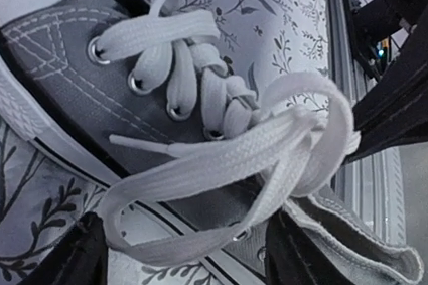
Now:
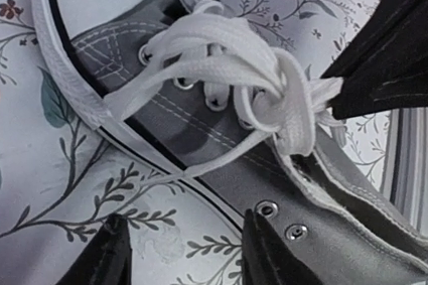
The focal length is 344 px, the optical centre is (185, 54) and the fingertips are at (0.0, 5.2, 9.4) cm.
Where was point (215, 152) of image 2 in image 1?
[177, 168]
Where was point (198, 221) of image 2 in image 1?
[152, 242]
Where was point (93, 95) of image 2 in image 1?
[27, 98]
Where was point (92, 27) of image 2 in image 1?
[29, 12]
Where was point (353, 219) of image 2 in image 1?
[327, 233]
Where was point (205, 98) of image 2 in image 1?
[167, 104]
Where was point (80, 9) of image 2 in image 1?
out of view
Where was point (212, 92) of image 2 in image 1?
[177, 98]
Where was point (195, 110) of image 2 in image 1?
[156, 119]
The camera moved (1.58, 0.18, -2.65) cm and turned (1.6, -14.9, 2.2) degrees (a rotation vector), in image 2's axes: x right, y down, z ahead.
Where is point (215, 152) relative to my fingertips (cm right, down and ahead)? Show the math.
Same point in image 1: (177, 168)
Lens distortion: small
Without the rotation = (177, 168) rotated by (-1.6, 14.9, -2.2) degrees = (273, 181)
Parallax in x = 273 - 215 = 58 px
Pixels from centre = 273 - 185 = 88 px
Depth = (focal length × move right - pixels from centre × move ahead) / parallax = (344 × 1.58 - 88 × (-2.65)) / 58 = (543.52 - (-233.2)) / 58 = 776.72 / 58 = 13.4 cm
Right of the camera = (x - centre x) × depth / focal length = (215 - 185) × 13.4 / 344 = 1.2 cm
Down from the camera = (y - centre y) × depth / focal length = (152 - 54) × 13.4 / 344 = 3.8 cm
Offset = (right, down, depth) - fingertips = (1.2, 3.8, 13.4) - (0.0, 5.2, 9.4) = (1.2, -1.4, 4.0) cm
Between the fingers? no
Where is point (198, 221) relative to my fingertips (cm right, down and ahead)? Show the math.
Same point in image 1: (152, 242)
Lens distortion: too large to triangulate
Estimated depth ≈ 15.2 cm
Right of the camera ≈ 0.7 cm
Down from the camera ≈ 8.0 cm
Offset = (right, down, depth) - fingertips = (0.7, 8.0, 15.2) - (0.0, 5.2, 9.4) = (0.7, 2.8, 5.8) cm
Between the fingers? no
